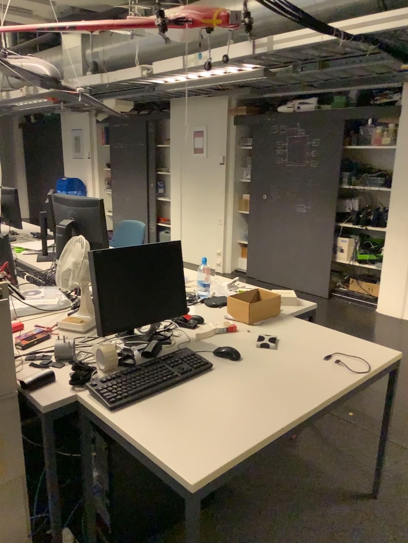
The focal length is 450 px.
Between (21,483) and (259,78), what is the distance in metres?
3.07

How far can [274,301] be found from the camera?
7.60 ft

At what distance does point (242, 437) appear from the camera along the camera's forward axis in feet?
4.34

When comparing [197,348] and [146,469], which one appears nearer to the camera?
[146,469]

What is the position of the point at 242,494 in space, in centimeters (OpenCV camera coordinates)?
(18, 105, 206)

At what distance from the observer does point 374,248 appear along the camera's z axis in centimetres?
462

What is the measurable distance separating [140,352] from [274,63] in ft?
7.29

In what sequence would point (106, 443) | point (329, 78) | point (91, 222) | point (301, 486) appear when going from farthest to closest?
point (329, 78), point (91, 222), point (301, 486), point (106, 443)

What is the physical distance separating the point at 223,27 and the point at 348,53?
3.84 feet

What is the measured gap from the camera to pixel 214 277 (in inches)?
109

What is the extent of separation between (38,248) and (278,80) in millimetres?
2311

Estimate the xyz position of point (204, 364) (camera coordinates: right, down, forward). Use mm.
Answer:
(3, 379, 1721)

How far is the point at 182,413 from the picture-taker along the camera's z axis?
1.42 metres

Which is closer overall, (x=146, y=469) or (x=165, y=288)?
(x=146, y=469)

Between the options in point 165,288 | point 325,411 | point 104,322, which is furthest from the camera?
point 165,288

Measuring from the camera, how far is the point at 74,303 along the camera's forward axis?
218 centimetres

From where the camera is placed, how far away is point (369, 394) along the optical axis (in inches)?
120

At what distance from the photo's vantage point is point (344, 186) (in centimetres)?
470

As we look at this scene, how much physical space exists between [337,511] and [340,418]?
29.9 inches

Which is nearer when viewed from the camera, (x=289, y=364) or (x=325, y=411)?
(x=325, y=411)

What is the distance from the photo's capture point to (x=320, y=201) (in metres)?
4.93

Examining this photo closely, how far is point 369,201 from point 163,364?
363 centimetres

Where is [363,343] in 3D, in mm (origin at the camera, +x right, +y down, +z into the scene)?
(698, 341, 1966)
